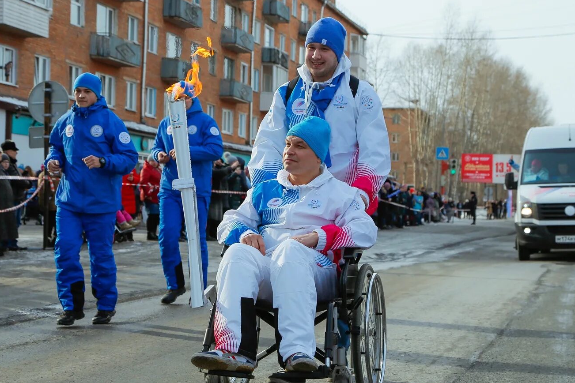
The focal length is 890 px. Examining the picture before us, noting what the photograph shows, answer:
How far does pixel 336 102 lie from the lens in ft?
17.5

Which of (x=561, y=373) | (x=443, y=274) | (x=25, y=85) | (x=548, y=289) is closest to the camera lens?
(x=561, y=373)

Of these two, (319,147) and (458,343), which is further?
(458,343)

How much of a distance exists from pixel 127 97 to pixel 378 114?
33817 millimetres

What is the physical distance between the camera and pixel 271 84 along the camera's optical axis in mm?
54262

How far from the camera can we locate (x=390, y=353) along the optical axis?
21.6 feet

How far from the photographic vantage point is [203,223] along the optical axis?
891 cm

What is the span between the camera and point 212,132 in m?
8.93

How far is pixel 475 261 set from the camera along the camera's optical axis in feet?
55.4

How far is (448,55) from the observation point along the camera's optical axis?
67479 millimetres

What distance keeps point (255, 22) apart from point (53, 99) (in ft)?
127

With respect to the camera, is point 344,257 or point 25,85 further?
point 25,85

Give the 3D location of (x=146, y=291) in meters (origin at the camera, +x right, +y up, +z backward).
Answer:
(-1.63, -1.16, -10.26)

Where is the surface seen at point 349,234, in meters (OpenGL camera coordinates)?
(0.33, -0.23, -4.69)

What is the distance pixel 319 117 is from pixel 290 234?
2.53 ft

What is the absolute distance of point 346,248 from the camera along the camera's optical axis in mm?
4725

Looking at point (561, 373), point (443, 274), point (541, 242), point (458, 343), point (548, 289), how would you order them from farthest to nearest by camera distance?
point (541, 242)
point (443, 274)
point (548, 289)
point (458, 343)
point (561, 373)

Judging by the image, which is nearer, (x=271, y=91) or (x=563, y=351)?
(x=563, y=351)

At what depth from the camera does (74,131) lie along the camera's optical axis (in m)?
7.68

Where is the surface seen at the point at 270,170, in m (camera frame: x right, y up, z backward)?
(-0.10, 0.12, -5.12)

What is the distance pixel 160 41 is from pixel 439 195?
53.8 feet

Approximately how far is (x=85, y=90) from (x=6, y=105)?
2097cm

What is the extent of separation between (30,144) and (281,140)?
10.6m
